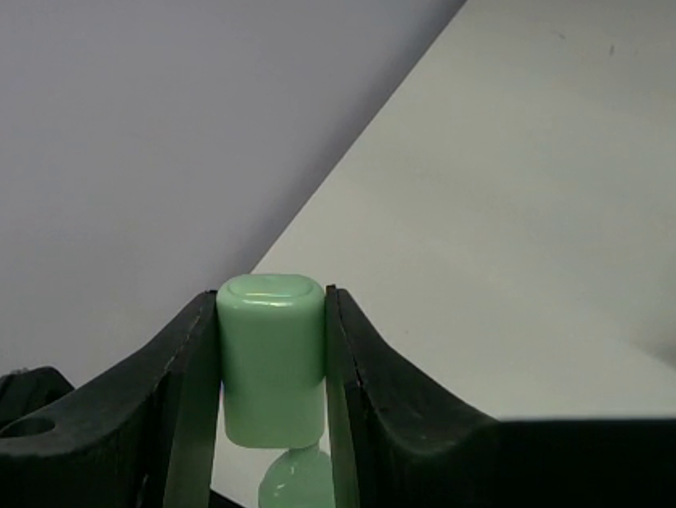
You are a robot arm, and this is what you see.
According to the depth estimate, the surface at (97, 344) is 61.3 centimeters from the camera.
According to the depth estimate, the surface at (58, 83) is 48.4 centimeters from the camera.
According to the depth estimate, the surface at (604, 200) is 46.9 centimeters from the camera.
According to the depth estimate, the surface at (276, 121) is 62.0 centimeters from the camera.
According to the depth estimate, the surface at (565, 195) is 48.8 centimeters from the camera.
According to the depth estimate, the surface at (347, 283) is 56.7 centimeters from the camera.
